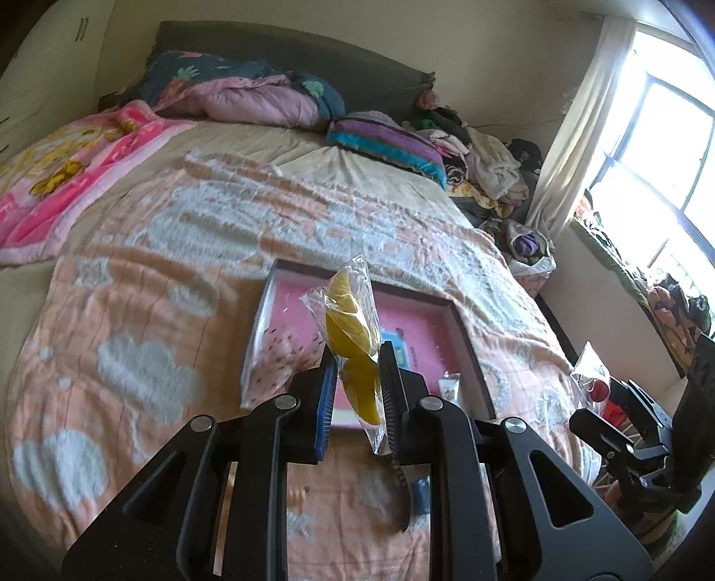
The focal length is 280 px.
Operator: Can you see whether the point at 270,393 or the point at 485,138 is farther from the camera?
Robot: the point at 485,138
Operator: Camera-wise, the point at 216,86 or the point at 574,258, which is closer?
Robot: the point at 216,86
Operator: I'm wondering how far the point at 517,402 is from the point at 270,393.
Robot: around 38.3 centimetres
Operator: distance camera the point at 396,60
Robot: around 159.0 centimetres
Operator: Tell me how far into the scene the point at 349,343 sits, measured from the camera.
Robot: around 10.8 centimetres
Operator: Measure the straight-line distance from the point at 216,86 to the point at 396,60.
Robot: around 149.2 centimetres
